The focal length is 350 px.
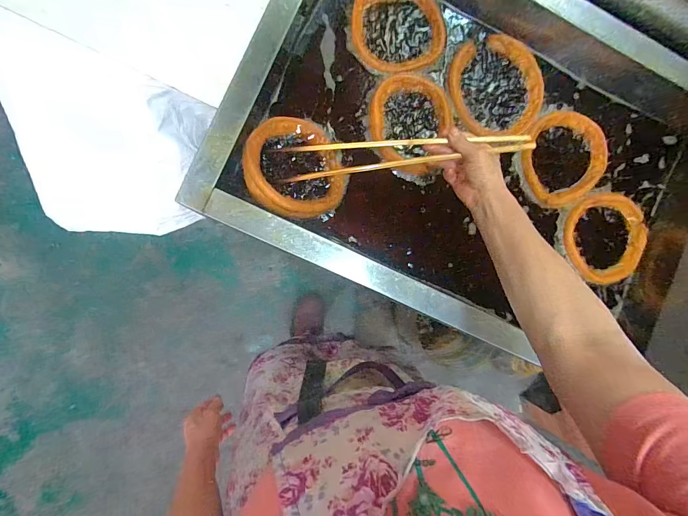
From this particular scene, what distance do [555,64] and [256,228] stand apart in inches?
24.92

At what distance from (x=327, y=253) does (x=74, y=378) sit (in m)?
1.297

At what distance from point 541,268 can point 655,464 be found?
0.203 metres

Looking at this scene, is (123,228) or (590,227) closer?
(590,227)

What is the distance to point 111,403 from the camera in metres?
1.284

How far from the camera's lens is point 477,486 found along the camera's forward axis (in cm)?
22.1

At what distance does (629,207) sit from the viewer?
67.6 cm

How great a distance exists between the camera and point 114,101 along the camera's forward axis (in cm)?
70.1

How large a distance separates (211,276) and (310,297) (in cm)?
38.0

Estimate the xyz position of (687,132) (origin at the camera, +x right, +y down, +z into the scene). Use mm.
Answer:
(644, -235, 653)

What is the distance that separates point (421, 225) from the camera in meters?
0.633

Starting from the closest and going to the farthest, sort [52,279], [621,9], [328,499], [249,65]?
[328,499] → [249,65] → [621,9] → [52,279]

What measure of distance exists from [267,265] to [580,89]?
1.049 m

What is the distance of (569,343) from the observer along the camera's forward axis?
33.4 cm

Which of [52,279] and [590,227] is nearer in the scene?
[590,227]

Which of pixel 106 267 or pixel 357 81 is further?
pixel 106 267

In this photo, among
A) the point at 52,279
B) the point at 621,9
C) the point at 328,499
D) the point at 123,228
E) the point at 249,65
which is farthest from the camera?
the point at 52,279

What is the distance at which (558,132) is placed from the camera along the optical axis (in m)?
0.662

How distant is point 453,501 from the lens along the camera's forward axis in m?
0.218

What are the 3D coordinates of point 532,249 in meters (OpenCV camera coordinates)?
(0.221, -0.009, 0.410)

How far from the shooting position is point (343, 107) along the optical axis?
605mm

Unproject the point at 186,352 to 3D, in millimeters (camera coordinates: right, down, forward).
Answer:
(-587, 350, 1298)

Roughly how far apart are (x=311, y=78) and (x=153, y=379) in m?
1.218
